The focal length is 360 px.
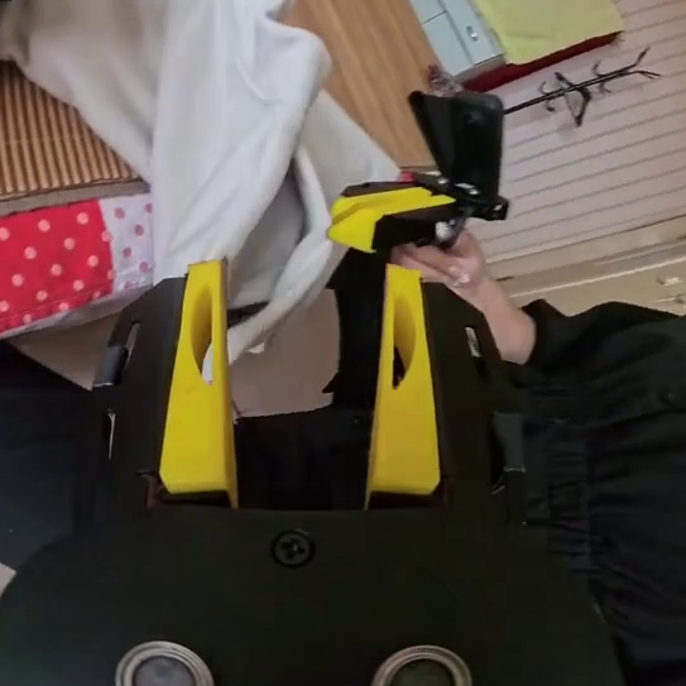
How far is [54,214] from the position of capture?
0.715 ft

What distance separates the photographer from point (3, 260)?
190 millimetres

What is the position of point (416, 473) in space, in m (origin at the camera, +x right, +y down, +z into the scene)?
(0.015, 0.027, 0.071)

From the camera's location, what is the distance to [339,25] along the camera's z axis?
0.670 m

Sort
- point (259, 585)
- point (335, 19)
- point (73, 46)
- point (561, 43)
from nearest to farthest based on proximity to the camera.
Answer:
1. point (259, 585)
2. point (73, 46)
3. point (335, 19)
4. point (561, 43)

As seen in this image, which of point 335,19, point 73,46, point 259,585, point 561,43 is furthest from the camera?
point 561,43

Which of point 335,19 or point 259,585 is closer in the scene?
point 259,585

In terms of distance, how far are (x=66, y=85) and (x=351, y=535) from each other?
354mm

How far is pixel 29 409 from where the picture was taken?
0.215 meters

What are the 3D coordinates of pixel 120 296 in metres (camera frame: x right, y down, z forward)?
(-0.226, -0.040, 0.317)

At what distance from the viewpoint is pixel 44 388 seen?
0.247 metres

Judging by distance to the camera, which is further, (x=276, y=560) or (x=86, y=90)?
(x=86, y=90)

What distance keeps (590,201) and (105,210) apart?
3613 mm

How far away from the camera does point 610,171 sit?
2415 millimetres

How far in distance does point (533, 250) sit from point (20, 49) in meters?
3.715

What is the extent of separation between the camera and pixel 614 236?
8.801 feet

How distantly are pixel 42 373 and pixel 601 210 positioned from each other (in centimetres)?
374.3

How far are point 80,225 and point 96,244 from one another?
2.3 centimetres

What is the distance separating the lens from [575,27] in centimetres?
167.6

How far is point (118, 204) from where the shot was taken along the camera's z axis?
0.864ft

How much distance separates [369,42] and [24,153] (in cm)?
99.5

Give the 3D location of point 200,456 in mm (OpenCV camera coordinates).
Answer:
(-28, 24, 68)

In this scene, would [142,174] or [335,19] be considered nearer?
[142,174]
